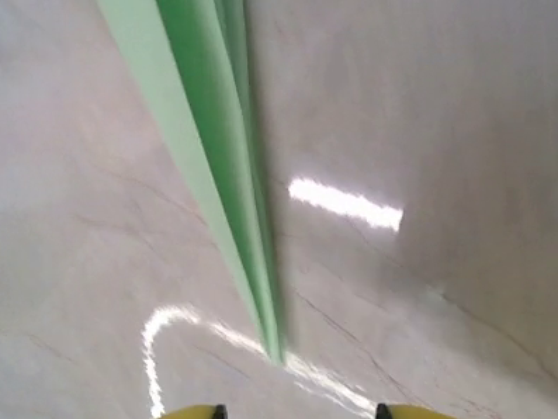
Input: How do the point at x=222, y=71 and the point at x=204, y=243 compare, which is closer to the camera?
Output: Looks like the point at x=222, y=71.
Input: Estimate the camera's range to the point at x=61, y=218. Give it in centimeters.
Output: It's 16.9 centimetres away.
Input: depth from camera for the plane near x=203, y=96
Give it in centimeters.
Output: I'd say 11.4 centimetres.
